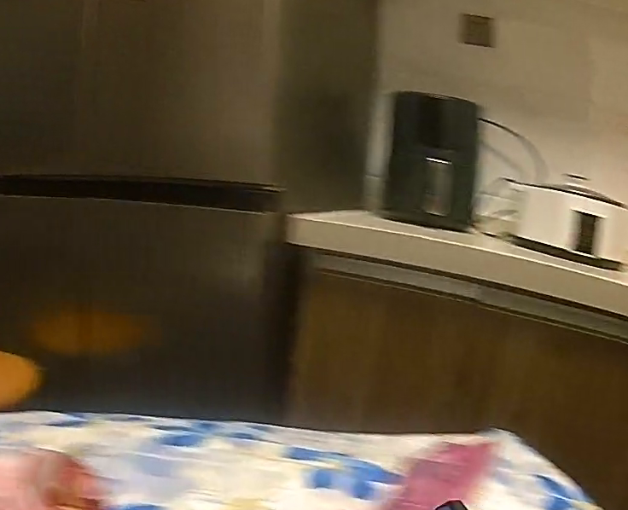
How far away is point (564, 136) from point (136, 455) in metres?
1.291

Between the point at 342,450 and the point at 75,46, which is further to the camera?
the point at 75,46

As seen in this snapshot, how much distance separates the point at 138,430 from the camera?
1.398 feet

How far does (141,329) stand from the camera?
911mm

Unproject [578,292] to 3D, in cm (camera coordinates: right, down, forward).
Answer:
(43.2, 3.8, 78.0)

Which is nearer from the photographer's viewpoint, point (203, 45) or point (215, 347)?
point (203, 45)

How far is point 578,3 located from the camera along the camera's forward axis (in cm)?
120.6

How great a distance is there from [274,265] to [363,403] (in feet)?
0.981

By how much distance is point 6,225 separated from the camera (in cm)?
100.7

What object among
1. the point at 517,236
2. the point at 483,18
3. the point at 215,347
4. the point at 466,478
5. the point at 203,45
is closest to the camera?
the point at 466,478

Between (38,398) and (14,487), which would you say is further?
(38,398)

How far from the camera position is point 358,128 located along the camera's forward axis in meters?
1.280

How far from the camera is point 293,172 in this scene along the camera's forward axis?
0.909m

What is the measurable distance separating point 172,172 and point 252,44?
0.250 metres

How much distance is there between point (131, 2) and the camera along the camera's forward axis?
0.834m

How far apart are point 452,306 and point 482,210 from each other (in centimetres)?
50.8

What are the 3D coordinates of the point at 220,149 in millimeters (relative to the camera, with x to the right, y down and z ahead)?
(-141, -169, 819)

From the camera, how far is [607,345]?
0.780m

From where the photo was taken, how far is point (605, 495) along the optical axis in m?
0.787

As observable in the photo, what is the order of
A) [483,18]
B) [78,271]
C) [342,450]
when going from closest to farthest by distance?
[342,450] < [78,271] < [483,18]

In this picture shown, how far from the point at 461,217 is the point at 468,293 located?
0.336m

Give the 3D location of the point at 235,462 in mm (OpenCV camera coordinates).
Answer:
(-60, 166, 398)

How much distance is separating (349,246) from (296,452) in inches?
19.67
